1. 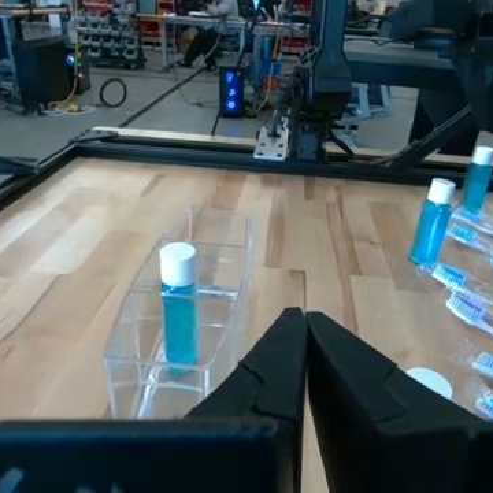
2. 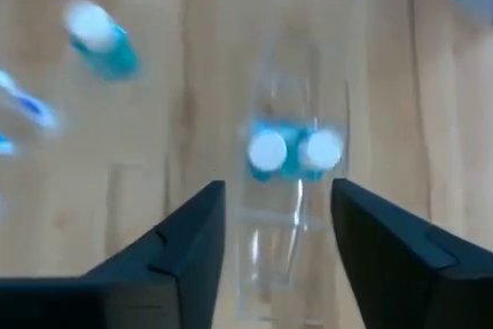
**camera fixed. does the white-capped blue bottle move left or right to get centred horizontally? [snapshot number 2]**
Right.

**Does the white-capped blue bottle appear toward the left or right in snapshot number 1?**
Right.

